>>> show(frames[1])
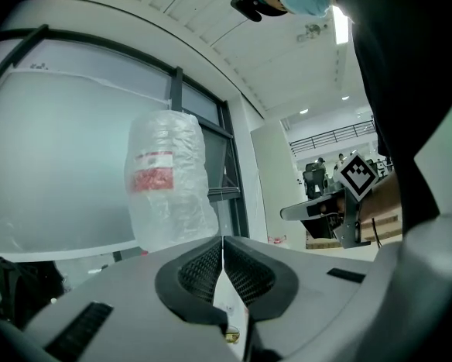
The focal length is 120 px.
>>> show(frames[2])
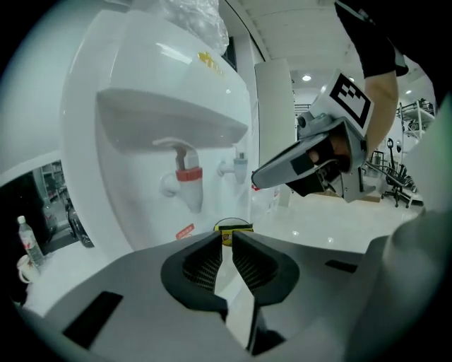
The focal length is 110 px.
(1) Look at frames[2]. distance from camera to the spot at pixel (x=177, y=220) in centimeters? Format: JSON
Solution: {"estimate_cm": 14}
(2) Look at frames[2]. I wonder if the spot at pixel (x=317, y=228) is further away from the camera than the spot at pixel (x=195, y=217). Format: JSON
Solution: {"estimate": true}
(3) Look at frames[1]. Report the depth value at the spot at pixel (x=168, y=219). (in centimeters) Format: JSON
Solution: {"estimate_cm": 25}
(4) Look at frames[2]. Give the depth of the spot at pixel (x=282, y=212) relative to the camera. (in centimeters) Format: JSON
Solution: {"estimate_cm": 118}
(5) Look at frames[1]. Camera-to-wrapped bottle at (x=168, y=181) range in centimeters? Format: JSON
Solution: {"estimate_cm": 28}
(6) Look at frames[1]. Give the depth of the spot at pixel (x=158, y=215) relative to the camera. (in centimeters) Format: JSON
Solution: {"estimate_cm": 24}
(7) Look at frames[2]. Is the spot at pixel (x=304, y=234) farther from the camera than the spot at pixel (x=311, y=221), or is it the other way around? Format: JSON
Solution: {"estimate": "spot at pixel (x=311, y=221)"}
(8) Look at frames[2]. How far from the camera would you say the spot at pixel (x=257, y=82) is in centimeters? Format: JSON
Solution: {"estimate_cm": 109}
